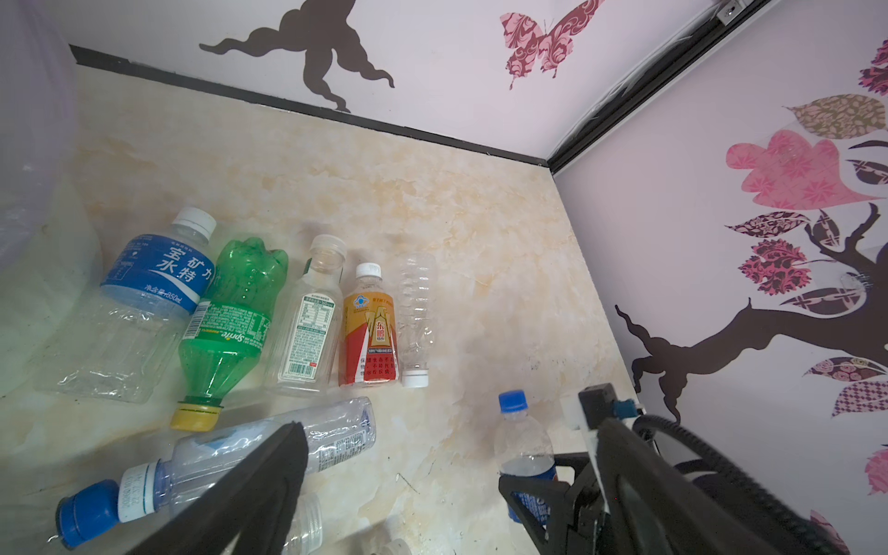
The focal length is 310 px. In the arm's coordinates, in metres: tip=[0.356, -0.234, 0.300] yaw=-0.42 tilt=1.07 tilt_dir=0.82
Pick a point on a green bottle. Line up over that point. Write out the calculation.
Green bottle: at (220, 348)
Where the gripper would land: (298, 448)
Error right in the picture ≈ -0.084 m
Error up in the picture ≈ 0.069 m
Picture right, in the arm's axes = (cos(yaw), sin(yaw)) = (cos(-0.42), sin(-0.42)) = (0.913, -0.408)
Picture up, in the arm's axes = (-sin(yaw), cos(yaw)) = (0.408, 0.913)
Move = error right · picture right + error up · picture up = -0.084 · (0.913, -0.408) + 0.069 · (0.408, 0.913) = (-0.049, 0.097) m
Goal = tip + move = (0.356, -0.234) + (-0.049, 0.097) = (0.307, -0.137) m
Length of the move = √((-0.049)² + 0.097²) = 0.109 m
Already lined up (within 0.02 m)? 0.109 ≥ 0.02, so no
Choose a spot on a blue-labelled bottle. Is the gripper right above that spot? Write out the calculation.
Blue-labelled bottle: at (106, 355)
Where the gripper would land: (298, 448)
Error right in the picture ≈ -0.148 m
Error up in the picture ≈ 0.054 m
Picture right, in the arm's axes = (cos(yaw), sin(yaw)) = (cos(-0.42), sin(-0.42)) = (0.913, -0.408)
Picture up, in the arm's axes = (-sin(yaw), cos(yaw)) = (0.408, 0.913)
Move = error right · picture right + error up · picture up = -0.148 · (0.913, -0.408) + 0.054 · (0.408, 0.913) = (-0.113, 0.110) m
Goal = tip + move = (0.356, -0.234) + (-0.113, 0.110) = (0.243, -0.124) m
Length of the move = √((-0.113)² + 0.110²) = 0.158 m
Lined up (within 0.02 m)? 0.158 ≥ 0.02, so no
